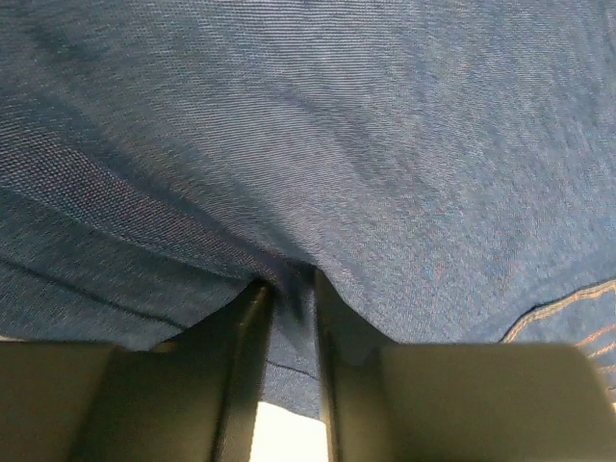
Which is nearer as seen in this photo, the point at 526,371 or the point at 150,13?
the point at 526,371

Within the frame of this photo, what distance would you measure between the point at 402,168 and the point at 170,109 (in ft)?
0.27

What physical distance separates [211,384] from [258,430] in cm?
15.7

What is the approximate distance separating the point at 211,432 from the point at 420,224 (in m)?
0.12

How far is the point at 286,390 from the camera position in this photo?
19.6cm

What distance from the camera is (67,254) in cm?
10.8

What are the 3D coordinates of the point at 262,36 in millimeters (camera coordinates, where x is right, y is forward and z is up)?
(-12, 95, 51)

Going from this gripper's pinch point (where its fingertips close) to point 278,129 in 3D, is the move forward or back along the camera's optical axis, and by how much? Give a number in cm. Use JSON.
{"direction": "back", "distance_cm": 3.9}

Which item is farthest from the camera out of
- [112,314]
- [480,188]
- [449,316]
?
[449,316]

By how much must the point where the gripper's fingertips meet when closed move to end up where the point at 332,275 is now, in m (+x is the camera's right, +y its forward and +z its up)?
(0.016, 0.008, 0.000)

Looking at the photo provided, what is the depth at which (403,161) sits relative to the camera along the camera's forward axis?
0.448ft

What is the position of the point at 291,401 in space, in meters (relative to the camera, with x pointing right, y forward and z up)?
(-0.009, 0.205, -0.090)

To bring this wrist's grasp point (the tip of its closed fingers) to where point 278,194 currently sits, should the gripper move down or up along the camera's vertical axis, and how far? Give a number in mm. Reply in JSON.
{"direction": "up", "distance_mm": 30}

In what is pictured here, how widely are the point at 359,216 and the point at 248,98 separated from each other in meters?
0.06

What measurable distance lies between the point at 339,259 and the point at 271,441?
0.14m

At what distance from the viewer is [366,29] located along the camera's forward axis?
0.341ft

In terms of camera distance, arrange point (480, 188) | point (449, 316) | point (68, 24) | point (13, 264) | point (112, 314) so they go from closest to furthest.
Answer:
point (68, 24)
point (13, 264)
point (112, 314)
point (480, 188)
point (449, 316)

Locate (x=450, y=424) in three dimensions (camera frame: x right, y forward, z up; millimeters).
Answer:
(12, 31, -16)

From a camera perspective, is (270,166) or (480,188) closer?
(270,166)

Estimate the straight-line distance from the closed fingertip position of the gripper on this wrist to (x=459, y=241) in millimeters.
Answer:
85

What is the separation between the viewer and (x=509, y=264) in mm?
212

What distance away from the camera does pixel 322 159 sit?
12.3cm

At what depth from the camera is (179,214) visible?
0.12 meters

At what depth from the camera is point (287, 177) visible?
0.12 metres

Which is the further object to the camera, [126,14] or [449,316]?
[449,316]

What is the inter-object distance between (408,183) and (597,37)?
88 millimetres

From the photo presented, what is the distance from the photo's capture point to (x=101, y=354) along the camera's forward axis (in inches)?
1.59
